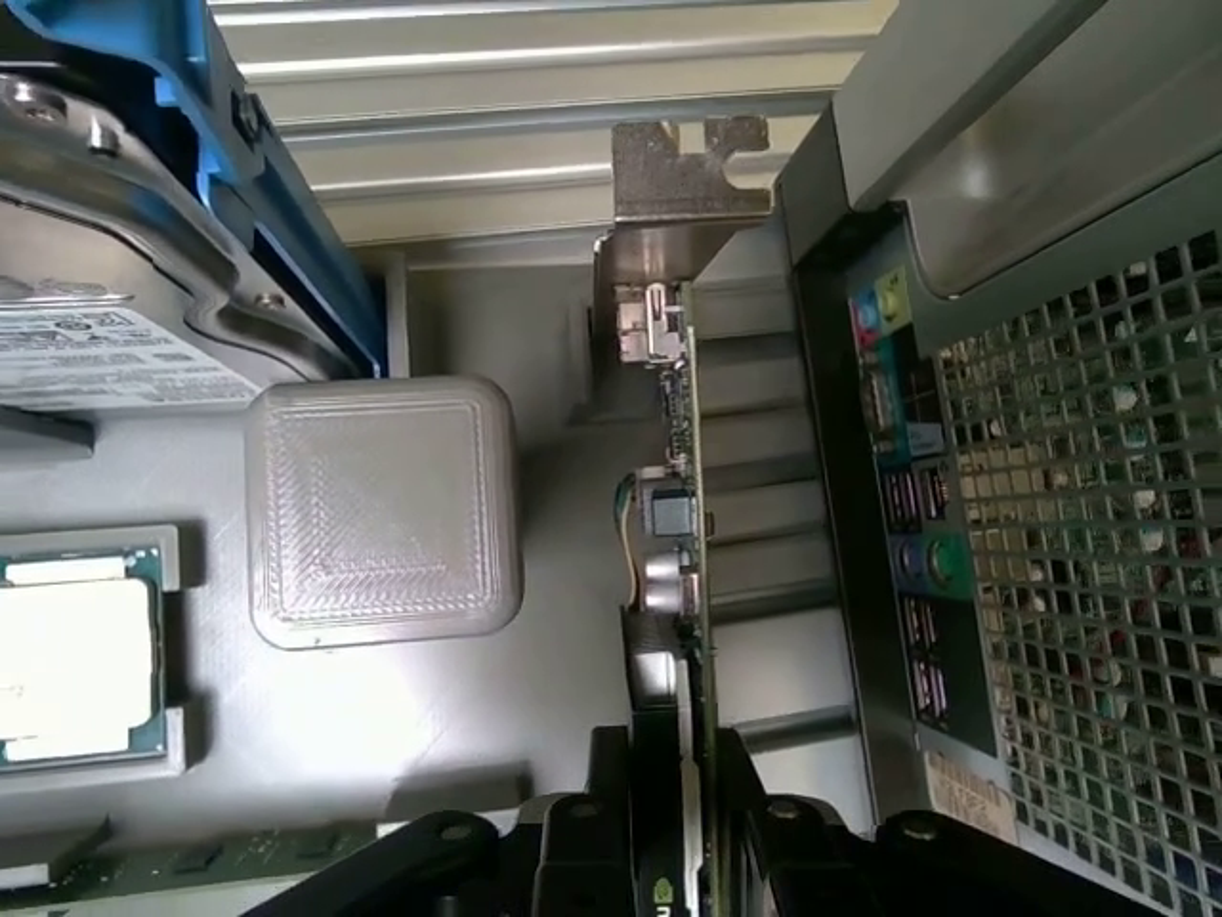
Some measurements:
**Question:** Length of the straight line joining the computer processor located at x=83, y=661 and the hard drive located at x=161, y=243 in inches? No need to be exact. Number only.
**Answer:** 6

